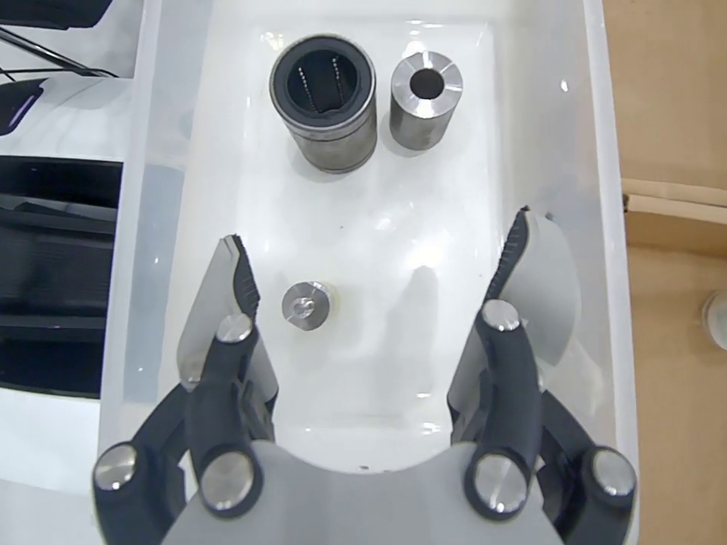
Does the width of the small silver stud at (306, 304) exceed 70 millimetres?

No

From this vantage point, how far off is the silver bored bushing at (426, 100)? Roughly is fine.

192 millimetres

